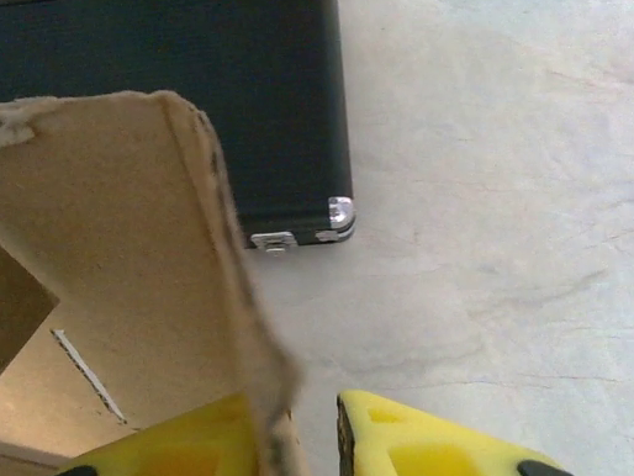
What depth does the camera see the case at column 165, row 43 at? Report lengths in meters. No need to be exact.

0.33

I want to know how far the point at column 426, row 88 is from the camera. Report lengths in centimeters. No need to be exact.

38

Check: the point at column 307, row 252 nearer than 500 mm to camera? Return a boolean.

True

